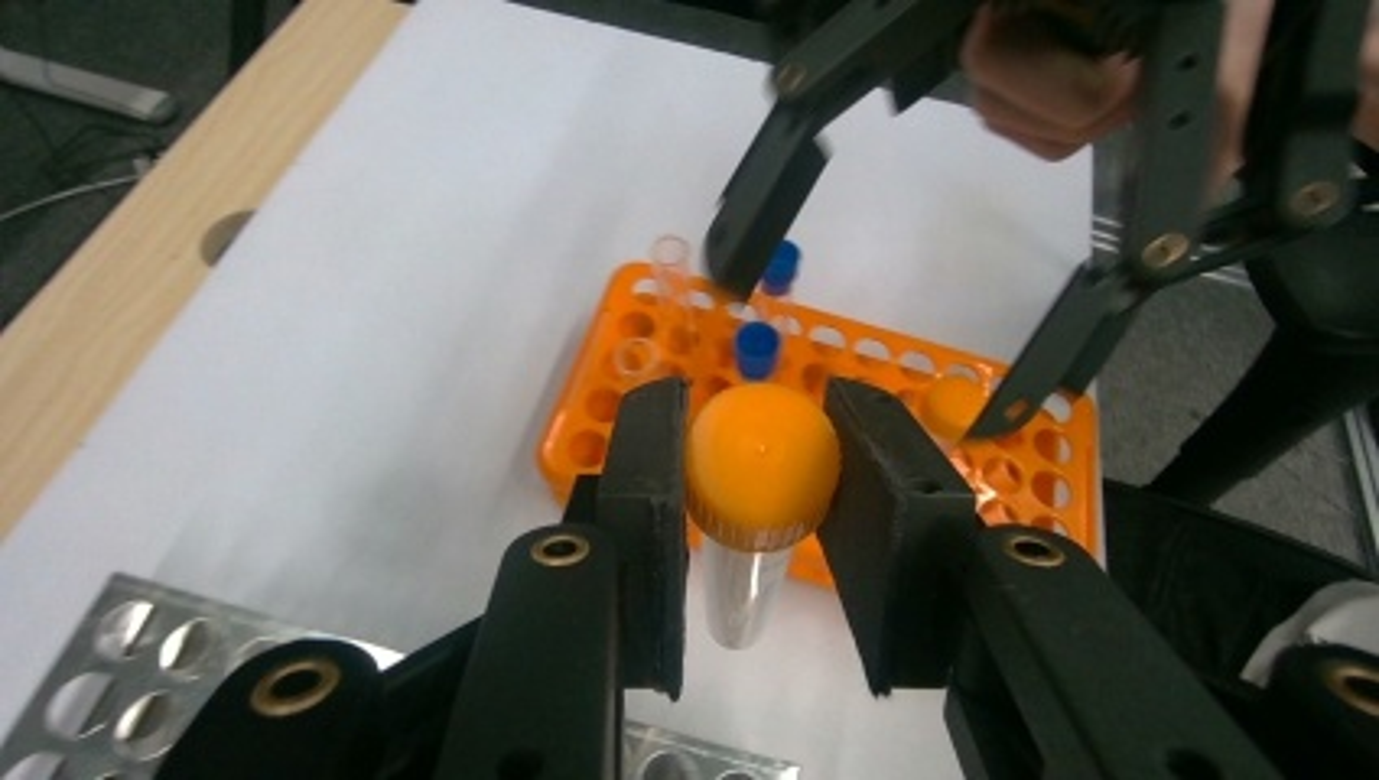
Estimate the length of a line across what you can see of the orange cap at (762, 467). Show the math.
Physical size ≈ 2.2 cm
Edges: (762, 385), (762, 550)
Apparent size = 550 - 385 = 165 px
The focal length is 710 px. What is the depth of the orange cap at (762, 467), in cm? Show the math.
Depth = focal length · physical size / apparent size = 710 · 2.2 / 165 = 9.5 cm
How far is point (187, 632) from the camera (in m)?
0.235
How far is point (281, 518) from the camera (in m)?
0.329
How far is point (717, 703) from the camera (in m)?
0.306
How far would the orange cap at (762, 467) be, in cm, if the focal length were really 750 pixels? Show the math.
Depth = focal length · physical size / apparent size = 750 · 2.2 / 165 = 10.0 cm
